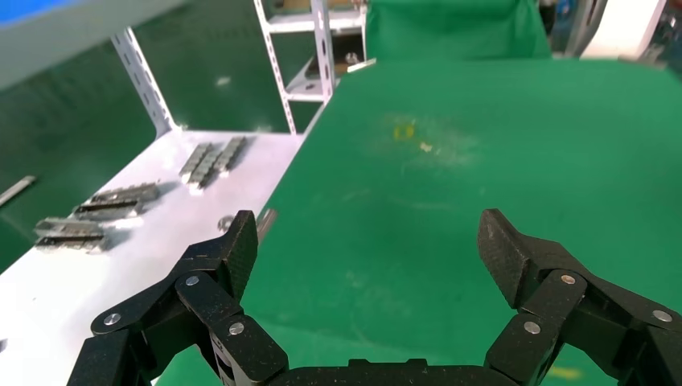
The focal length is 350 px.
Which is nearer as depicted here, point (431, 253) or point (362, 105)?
point (431, 253)

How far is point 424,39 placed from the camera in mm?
1258

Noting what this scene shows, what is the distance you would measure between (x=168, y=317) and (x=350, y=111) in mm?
560

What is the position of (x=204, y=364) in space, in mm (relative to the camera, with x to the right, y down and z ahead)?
(-123, 150, 312)

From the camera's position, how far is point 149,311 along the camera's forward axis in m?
0.097

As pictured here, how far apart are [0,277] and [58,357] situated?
246 millimetres

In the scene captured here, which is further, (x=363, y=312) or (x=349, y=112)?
(x=349, y=112)

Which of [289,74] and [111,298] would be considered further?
[289,74]

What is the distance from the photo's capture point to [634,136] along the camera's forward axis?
497 mm

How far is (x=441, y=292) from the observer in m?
0.343

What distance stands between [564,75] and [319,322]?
0.644 meters

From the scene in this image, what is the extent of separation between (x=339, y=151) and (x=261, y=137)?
34.3 centimetres

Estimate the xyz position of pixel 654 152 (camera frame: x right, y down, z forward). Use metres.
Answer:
(0.420, -0.060, 0.466)

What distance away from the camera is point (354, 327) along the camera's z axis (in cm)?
32.4

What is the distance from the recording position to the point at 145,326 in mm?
95

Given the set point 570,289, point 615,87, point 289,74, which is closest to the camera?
point 570,289

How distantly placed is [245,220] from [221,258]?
0.024m

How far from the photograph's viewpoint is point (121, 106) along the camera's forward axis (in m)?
2.999

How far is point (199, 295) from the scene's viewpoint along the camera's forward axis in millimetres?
100

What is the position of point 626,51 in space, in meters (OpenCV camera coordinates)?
(1.275, -0.653, 1.555)

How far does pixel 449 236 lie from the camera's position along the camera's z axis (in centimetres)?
39.6

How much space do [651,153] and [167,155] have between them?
89.5cm

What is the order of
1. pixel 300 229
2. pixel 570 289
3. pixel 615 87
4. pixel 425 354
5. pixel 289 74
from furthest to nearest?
pixel 289 74 → pixel 615 87 → pixel 300 229 → pixel 425 354 → pixel 570 289
